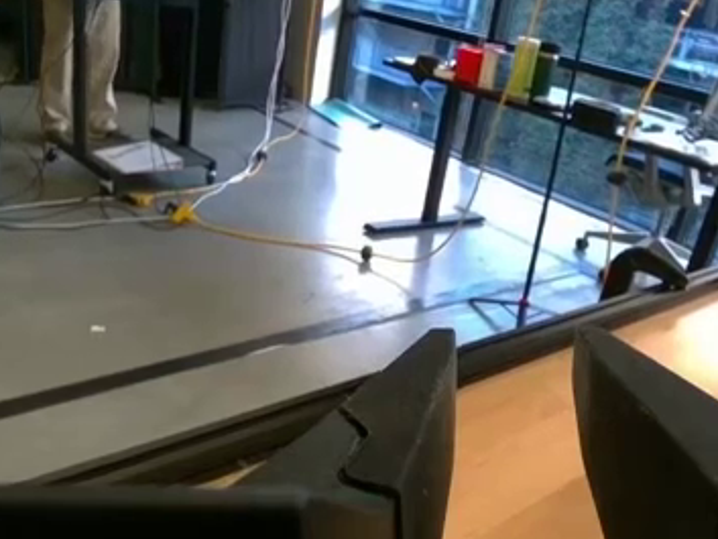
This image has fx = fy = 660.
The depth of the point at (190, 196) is 3.034 meters.
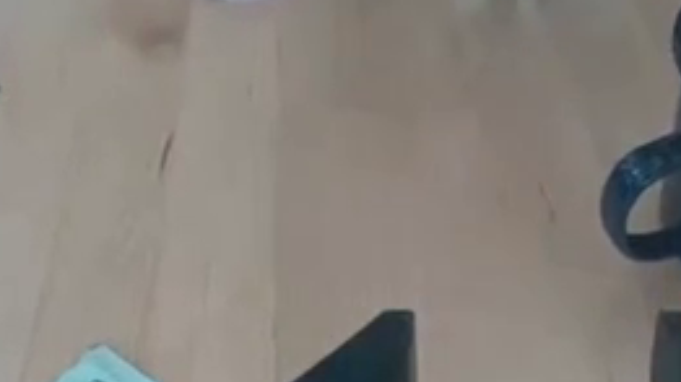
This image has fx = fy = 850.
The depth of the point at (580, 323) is 0.303 meters.
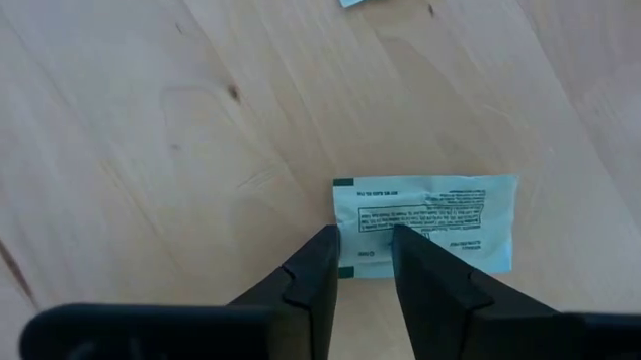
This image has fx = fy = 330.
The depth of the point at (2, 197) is 0.093 meters.
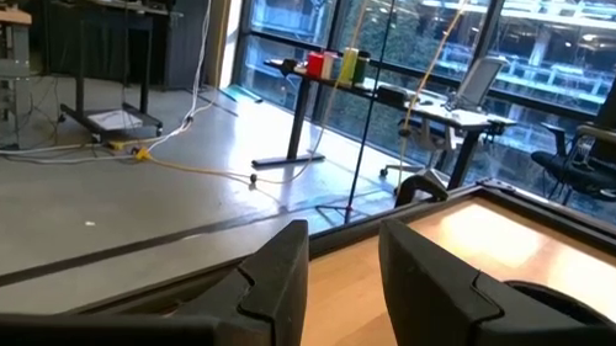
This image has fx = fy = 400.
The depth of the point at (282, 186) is 2.750 meters.
